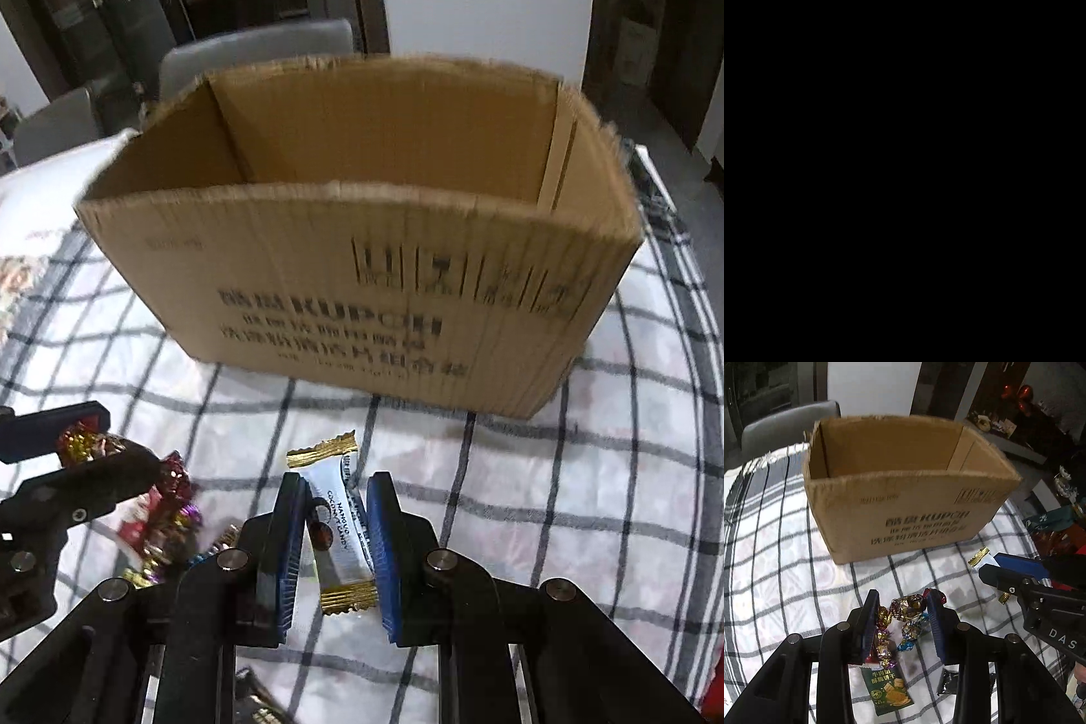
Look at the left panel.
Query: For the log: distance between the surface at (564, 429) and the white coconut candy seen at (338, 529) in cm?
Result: Roughly 17.1 cm.
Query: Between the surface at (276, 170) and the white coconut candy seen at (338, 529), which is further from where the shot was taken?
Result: The surface at (276, 170).
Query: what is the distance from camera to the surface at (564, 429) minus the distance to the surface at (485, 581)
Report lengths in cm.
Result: Roughly 15.3 cm.
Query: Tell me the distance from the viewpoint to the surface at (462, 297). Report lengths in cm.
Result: Roughly 13.9 cm.
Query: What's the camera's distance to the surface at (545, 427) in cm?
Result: Roughly 22.6 cm.
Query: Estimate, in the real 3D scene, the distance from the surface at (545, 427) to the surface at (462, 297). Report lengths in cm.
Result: Roughly 13.1 cm.
